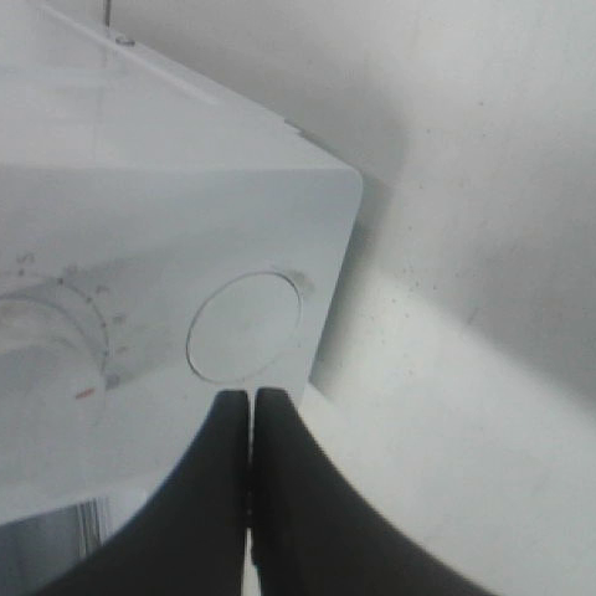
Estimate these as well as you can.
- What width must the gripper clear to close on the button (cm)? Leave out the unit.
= 3.5
